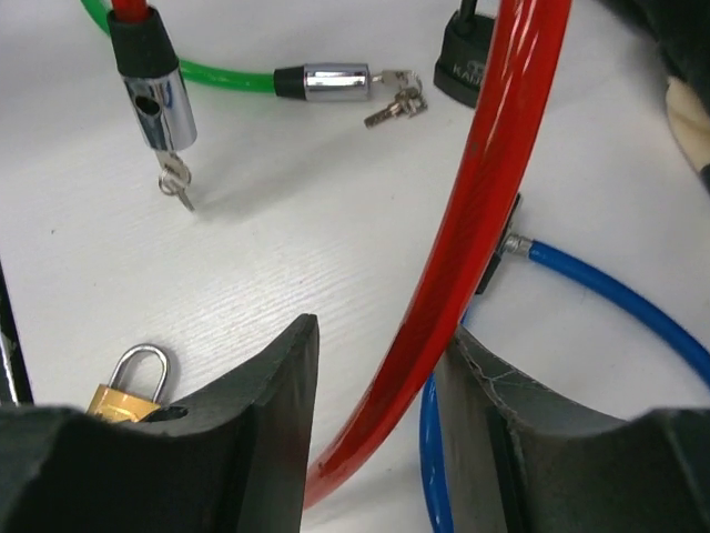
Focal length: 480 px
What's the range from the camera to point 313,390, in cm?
13.3
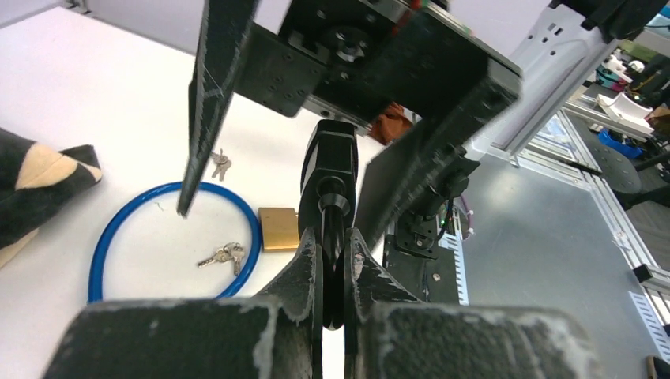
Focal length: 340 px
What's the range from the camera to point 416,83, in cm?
16.6
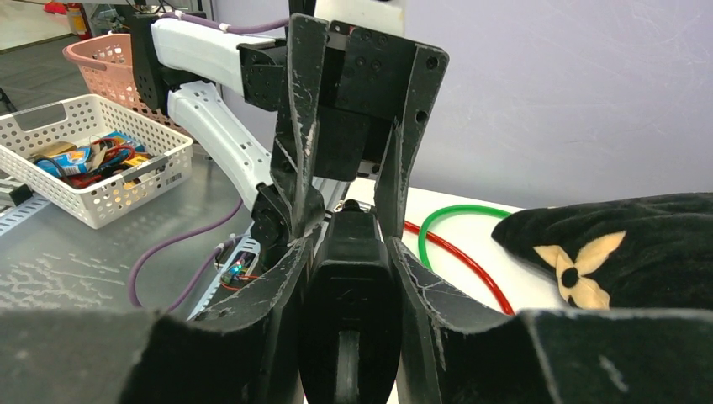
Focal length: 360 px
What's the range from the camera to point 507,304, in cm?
51.9
